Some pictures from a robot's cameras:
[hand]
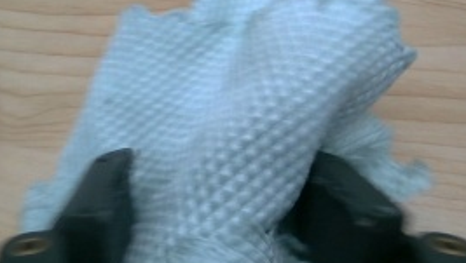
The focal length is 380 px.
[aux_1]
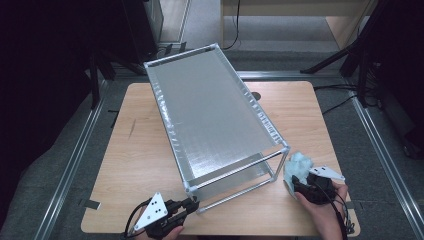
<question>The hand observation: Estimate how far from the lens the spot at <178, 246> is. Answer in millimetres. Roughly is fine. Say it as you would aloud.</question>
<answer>Seventy-eight millimetres.</answer>
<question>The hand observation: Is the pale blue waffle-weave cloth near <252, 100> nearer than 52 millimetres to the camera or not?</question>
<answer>No.</answer>
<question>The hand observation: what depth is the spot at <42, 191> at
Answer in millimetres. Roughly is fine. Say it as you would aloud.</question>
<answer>Ninety-six millimetres.</answer>
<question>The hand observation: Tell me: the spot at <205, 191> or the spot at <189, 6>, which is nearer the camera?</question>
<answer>The spot at <205, 191>.</answer>
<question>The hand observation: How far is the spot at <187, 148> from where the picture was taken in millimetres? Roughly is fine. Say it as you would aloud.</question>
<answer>Ninety-three millimetres.</answer>
